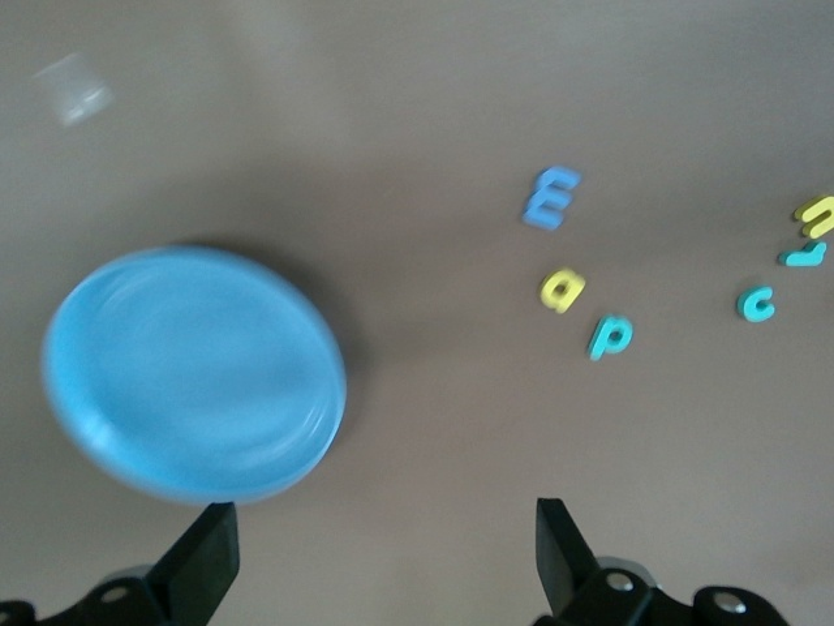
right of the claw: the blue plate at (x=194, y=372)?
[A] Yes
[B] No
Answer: [B] No
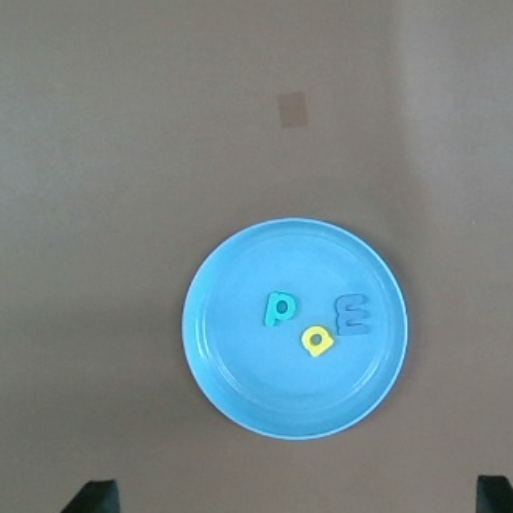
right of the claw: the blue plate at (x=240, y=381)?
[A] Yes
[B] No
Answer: [B] No
